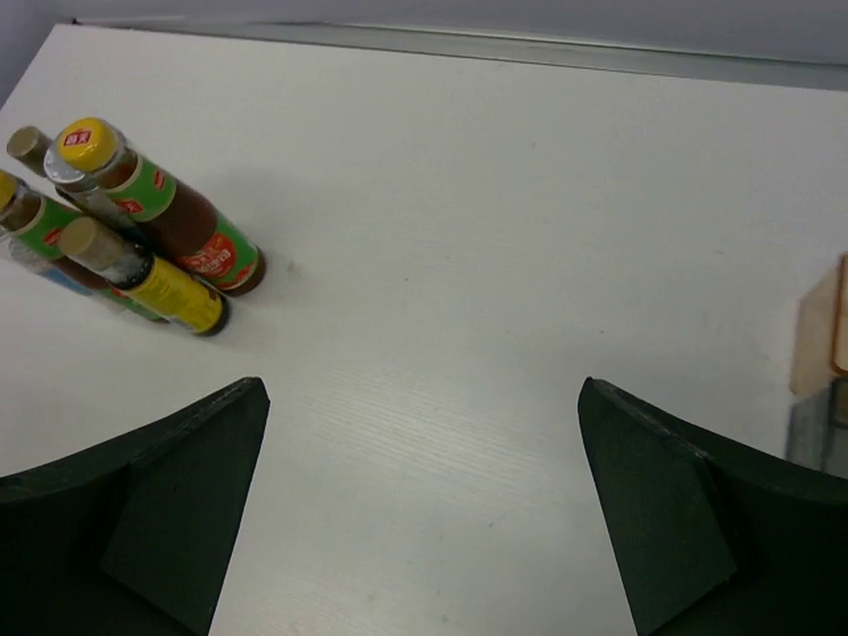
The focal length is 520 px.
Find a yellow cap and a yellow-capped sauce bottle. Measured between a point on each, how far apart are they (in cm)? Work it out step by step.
Yellow cap: pixel (86, 145), depth ~ 30.6 cm
Yellow-capped sauce bottle: pixel (172, 212), depth ~ 36.4 cm
Gap in the image plane ~ 3.8 cm
Depth gap = 36.4 - 30.6 = 5.8 cm
Distance = sqrt(gap in the image plane**2 + depth gap**2) = sqrt(3.8**2 + 5.8**2) = 6.9 cm
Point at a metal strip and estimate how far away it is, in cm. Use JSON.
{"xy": [549, 52], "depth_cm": 50.2}
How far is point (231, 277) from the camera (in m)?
0.438
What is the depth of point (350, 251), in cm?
46.1
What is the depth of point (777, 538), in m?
0.064
